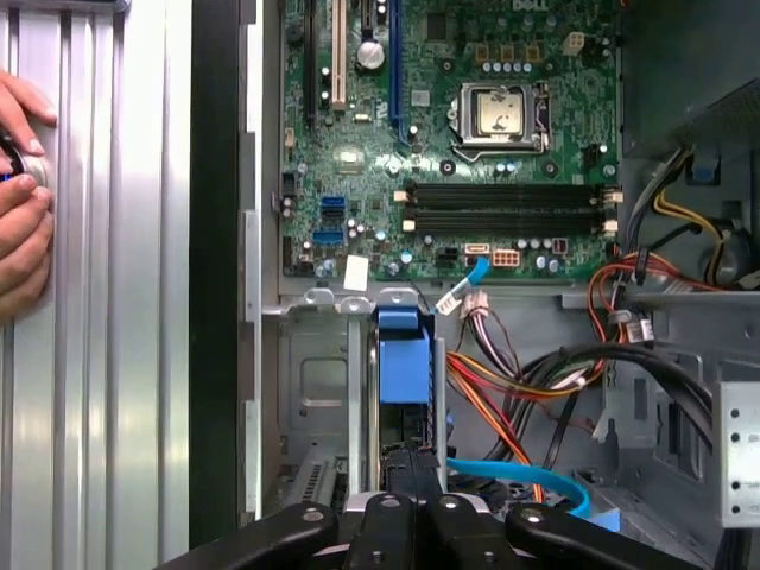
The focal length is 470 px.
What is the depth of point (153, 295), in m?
0.359
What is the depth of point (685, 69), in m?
0.284
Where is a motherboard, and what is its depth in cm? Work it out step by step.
Position in the image: (449, 133)
Opposite edges: (283, 140), (618, 140)
Size in the image = 618 - 283 = 335 px
Real size ≈ 24.8 cm
Distance from the camera = focal length · real size / size in the image = 470 · 24.8 / 335 = 34.8 cm
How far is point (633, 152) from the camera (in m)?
0.346
